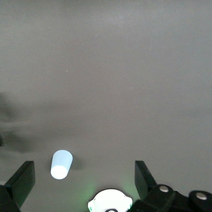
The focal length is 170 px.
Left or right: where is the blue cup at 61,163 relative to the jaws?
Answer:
I'm going with left.
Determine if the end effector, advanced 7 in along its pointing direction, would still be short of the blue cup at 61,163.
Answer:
yep
